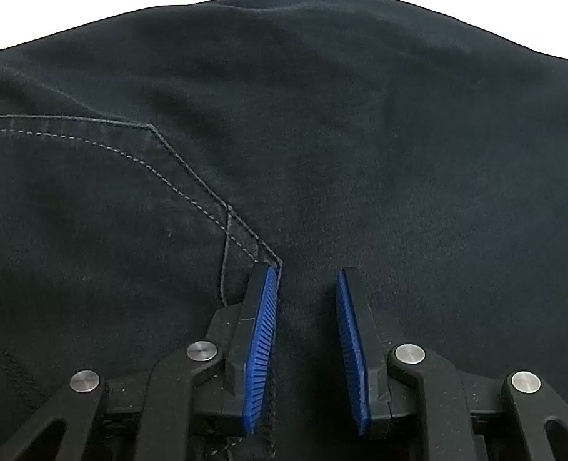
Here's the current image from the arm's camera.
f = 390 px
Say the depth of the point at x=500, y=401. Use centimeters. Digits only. 6.7
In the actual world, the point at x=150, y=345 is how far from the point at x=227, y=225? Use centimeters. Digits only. 4.5
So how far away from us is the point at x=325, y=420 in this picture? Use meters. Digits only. 0.106
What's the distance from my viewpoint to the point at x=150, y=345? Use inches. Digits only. 4.1
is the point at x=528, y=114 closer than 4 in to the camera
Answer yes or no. No.
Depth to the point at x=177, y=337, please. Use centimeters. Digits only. 10.7
